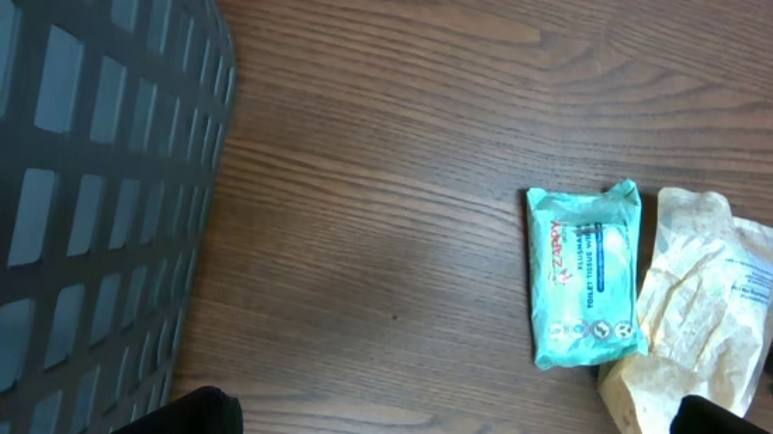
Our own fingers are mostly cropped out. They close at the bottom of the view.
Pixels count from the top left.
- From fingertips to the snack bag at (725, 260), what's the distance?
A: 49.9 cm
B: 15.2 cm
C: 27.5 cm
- C
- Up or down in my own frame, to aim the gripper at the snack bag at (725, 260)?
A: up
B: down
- B
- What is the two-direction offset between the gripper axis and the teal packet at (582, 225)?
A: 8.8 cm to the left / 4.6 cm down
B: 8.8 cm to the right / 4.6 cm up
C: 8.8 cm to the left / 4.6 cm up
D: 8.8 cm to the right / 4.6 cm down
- D
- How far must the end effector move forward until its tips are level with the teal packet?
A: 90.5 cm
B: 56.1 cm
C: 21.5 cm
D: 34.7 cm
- C
